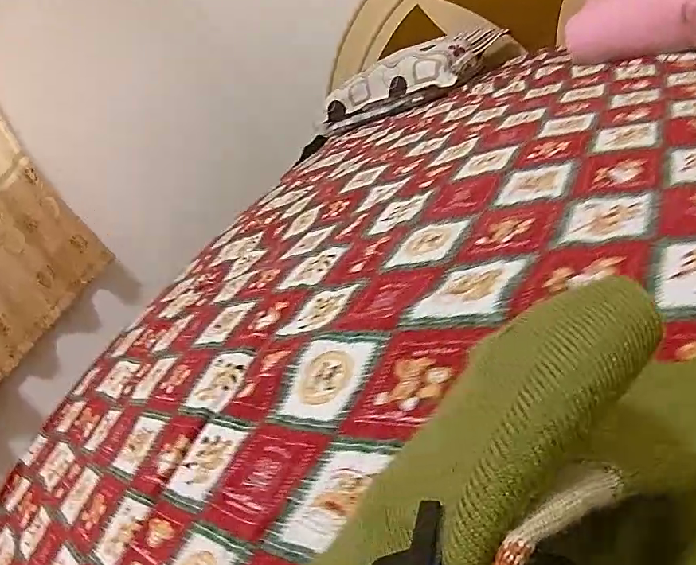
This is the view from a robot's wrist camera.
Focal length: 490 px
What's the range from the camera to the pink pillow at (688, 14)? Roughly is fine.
69 cm
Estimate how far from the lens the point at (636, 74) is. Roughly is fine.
72 cm
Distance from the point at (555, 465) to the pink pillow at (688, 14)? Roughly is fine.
102 cm
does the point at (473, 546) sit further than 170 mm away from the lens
Nope
